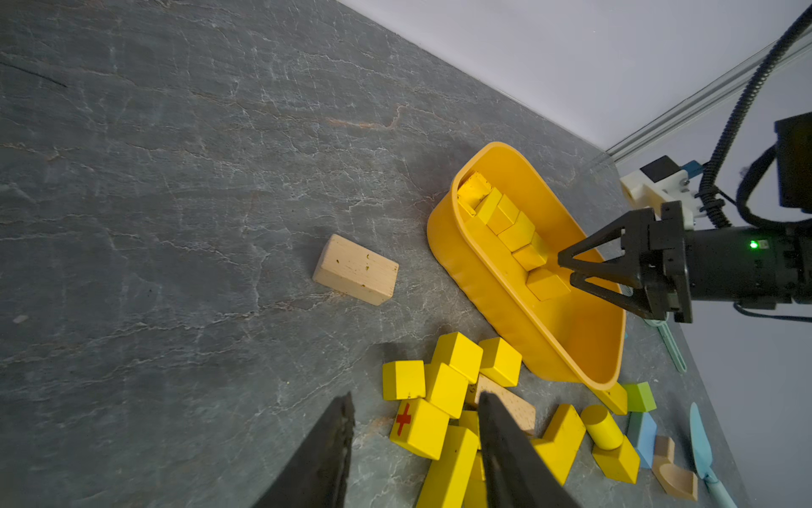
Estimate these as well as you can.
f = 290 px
Poking the yellow building block @ x=421, y=422 so it drifts toward the yellow rounded block @ x=596, y=417: left or right side, as the camera sees it?
a. left b. right
a
Which of the gripper's sides, right or left, faces the plain tan wooden block @ x=353, y=270 from the wrist camera's view?
a. right b. left
b
Sorting the yellow rounded block @ x=596, y=417 and the plain tan wooden block @ x=353, y=270 by pixel x in ascending order, which comes first, the plain tan wooden block @ x=353, y=270 or the yellow rounded block @ x=596, y=417?
a. the yellow rounded block b. the plain tan wooden block
b
If this were one lens of a stereo pair, which would show the smaller disparity between left and right images: the yellow building block @ x=421, y=422 or the yellow rounded block @ x=596, y=417?
a. the yellow building block b. the yellow rounded block
b
A time-of-flight sensor at the camera times light round trips. Which gives the longer round trip: the yellow rounded block @ x=596, y=417 or the yellow building block @ x=421, y=422?
a. the yellow rounded block b. the yellow building block
a
